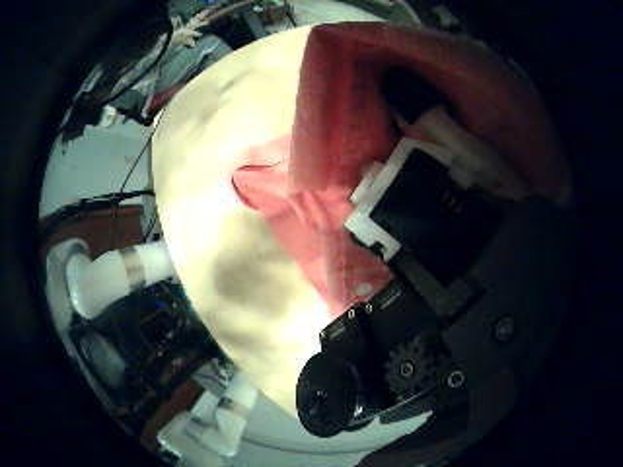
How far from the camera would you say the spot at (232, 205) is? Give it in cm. around 21.7 cm
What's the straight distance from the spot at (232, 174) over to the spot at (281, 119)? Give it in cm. around 11.5 cm
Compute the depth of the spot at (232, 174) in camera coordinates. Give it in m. around 0.211 m
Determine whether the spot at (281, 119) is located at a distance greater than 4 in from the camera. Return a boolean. true
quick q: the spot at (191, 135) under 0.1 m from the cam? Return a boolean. false
